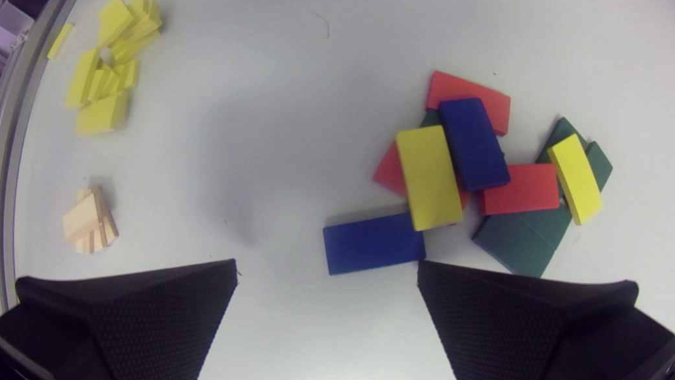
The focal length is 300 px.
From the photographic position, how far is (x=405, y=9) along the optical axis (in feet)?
0.47

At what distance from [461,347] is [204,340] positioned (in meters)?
0.08

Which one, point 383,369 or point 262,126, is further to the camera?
point 262,126

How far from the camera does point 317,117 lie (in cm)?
13.9

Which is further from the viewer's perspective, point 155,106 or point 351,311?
point 155,106

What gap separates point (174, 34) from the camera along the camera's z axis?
157mm

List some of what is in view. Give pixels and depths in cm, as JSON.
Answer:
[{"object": "blue brick", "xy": [374, 241], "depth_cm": 12.3}, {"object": "yellow brick", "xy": [428, 177], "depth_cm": 11.9}]

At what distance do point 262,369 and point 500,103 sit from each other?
175 mm

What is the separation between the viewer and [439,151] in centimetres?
11.9

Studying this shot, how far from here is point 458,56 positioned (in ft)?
0.45

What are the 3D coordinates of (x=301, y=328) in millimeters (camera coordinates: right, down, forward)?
(-17, 64, 126)

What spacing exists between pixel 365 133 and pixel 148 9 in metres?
0.16

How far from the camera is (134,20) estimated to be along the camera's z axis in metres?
0.13

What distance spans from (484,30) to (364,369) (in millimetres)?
190

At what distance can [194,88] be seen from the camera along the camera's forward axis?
14.9cm

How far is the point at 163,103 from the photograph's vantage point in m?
0.15

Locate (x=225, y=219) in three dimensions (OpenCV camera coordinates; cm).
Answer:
(-5.4, 1.4, 13.6)
